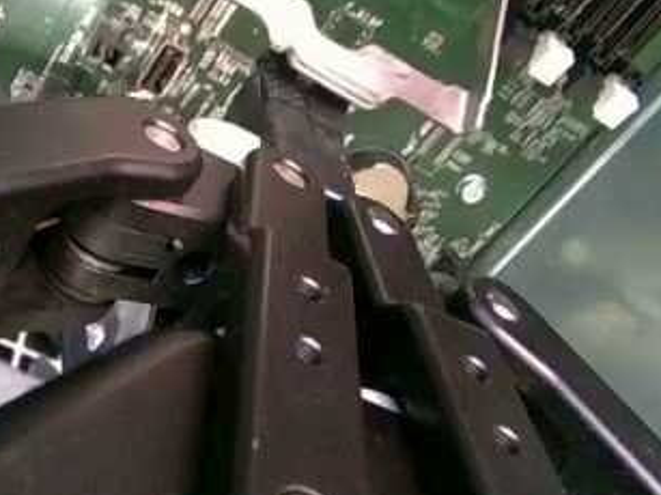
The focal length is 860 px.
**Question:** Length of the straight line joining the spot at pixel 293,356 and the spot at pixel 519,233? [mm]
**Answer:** 164

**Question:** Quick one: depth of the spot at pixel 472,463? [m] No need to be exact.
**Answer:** 0.08

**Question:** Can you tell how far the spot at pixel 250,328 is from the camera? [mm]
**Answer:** 84

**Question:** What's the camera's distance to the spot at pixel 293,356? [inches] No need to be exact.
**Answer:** 3

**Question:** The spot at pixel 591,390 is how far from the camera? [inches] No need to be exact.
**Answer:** 5

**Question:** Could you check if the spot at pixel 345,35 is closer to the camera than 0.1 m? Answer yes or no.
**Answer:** No.

